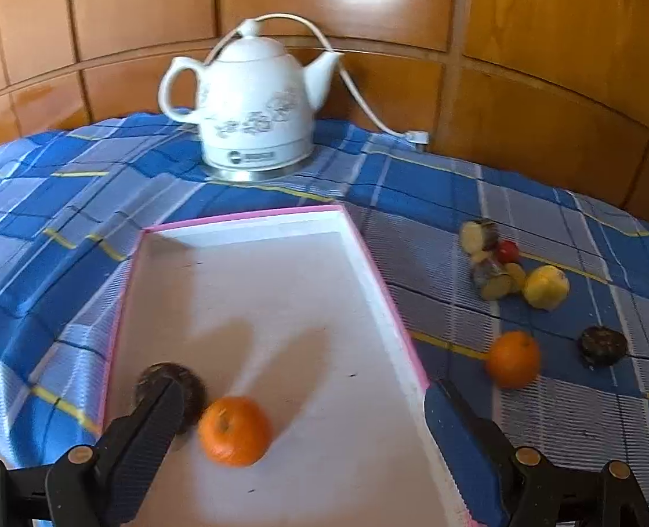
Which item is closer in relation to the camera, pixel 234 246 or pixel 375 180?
pixel 234 246

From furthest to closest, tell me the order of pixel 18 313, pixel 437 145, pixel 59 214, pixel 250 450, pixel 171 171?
pixel 437 145
pixel 171 171
pixel 59 214
pixel 18 313
pixel 250 450

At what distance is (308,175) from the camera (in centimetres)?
43.7

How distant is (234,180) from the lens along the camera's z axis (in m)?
0.43

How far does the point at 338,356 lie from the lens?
0.779ft

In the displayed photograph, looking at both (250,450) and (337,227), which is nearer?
(250,450)

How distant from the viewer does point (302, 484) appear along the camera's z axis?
170 mm

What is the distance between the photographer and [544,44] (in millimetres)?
383

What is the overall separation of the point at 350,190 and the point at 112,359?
309 millimetres

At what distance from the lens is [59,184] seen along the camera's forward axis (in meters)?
0.45

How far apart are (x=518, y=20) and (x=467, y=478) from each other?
1.863 feet

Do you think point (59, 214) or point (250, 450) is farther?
point (59, 214)

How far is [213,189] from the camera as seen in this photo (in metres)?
0.41

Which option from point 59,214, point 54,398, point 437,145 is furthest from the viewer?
point 437,145

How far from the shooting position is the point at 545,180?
51.7 cm

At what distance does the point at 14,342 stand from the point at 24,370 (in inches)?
0.99

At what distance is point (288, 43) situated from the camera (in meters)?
0.50

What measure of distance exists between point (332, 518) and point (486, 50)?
1.901 ft

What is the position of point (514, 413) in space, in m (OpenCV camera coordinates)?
(0.134, 0.102, 0.208)

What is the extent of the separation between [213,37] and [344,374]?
58.7 cm

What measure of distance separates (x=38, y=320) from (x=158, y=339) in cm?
11.6

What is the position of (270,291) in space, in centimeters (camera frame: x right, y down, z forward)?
(-4.3, 2.2, 28.1)

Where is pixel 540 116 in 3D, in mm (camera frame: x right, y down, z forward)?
(345, -237, 457)
